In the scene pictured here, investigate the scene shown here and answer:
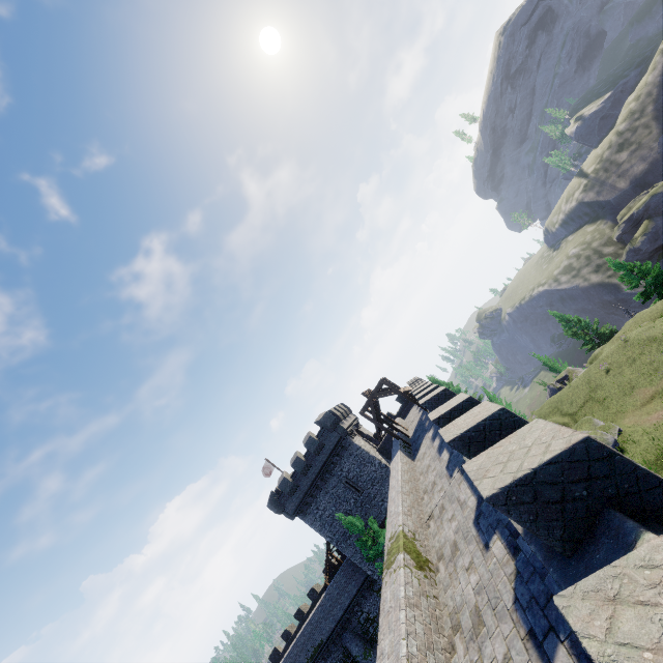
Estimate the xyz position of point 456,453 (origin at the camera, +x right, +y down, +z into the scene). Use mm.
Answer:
(4910, 4788, 13039)

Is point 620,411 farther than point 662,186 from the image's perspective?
No

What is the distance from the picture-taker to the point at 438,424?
950 cm

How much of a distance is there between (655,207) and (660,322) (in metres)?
57.9

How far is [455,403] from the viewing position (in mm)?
9672

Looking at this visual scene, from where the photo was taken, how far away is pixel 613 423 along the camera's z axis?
25.3 meters

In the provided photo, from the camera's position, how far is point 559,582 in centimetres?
345

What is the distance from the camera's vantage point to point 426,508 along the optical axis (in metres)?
12.5

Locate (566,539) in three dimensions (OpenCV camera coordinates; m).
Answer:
(2.49, 2.20, 3.51)

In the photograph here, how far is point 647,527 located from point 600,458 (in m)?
0.69

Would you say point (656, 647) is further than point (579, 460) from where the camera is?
No

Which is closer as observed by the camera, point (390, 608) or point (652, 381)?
point (390, 608)

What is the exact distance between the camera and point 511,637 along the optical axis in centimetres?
512

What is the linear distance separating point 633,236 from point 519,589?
299ft

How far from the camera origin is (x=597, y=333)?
4231 cm

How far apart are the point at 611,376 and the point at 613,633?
3632 centimetres

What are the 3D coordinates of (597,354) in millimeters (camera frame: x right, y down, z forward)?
(28931, 2538, 36094)

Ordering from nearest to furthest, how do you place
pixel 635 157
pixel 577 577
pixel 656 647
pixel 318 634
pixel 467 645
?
pixel 656 647 → pixel 577 577 → pixel 467 645 → pixel 318 634 → pixel 635 157

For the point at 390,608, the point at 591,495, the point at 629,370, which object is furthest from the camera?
the point at 629,370

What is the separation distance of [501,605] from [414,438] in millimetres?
18984

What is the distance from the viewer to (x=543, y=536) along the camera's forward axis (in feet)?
11.7

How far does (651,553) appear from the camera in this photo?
6.38ft

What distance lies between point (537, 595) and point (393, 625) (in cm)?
306
